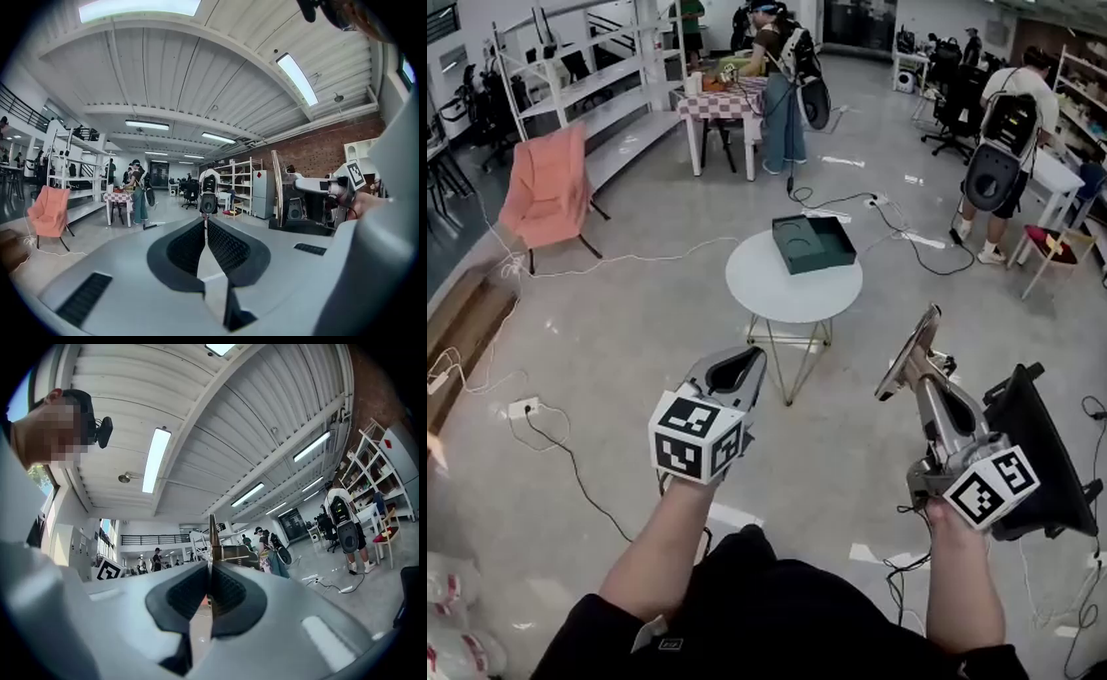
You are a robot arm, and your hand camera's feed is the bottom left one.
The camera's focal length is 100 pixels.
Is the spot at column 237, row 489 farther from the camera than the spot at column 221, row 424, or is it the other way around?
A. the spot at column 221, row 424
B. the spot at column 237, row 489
B
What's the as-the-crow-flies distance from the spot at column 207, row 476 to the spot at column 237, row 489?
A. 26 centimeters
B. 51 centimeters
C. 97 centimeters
C
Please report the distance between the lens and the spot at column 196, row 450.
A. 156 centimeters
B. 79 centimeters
A
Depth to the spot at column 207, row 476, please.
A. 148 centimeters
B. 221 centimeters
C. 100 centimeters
B
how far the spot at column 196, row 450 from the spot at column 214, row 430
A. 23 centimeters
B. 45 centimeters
B
